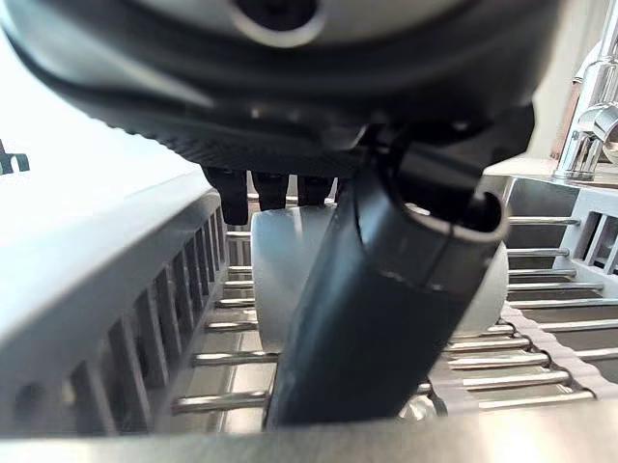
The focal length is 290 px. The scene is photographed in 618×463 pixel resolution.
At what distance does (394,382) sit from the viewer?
0.066m

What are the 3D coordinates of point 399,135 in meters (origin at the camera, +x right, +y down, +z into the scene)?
(0.015, -0.021, 0.059)

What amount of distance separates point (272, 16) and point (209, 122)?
0.068 ft

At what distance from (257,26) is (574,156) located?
52.0 centimetres

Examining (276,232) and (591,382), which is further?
(591,382)

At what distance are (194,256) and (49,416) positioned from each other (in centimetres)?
7.9

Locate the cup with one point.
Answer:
(275, 289)

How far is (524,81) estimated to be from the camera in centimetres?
5.5

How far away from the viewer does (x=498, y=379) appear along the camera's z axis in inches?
5.74

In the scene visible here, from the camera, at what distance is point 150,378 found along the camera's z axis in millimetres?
96

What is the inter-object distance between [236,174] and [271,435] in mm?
85

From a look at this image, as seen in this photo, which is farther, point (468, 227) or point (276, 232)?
point (276, 232)

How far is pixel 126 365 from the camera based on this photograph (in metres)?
0.083

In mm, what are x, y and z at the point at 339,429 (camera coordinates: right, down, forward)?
(3, 30, 48)

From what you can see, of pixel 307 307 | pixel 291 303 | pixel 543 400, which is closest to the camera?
pixel 307 307

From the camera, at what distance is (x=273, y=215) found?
0.371ft

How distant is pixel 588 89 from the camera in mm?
390

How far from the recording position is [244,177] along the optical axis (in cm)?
11.1
